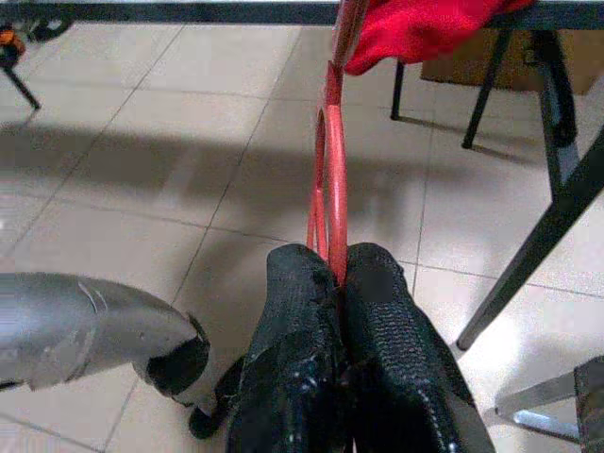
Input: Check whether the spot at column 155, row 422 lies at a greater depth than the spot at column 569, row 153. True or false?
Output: true
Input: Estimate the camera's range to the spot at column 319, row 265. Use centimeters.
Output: 8.0 centimeters
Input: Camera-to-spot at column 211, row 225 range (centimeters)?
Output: 106.2 centimeters
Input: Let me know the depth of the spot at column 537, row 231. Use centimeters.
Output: 47.3 centimeters
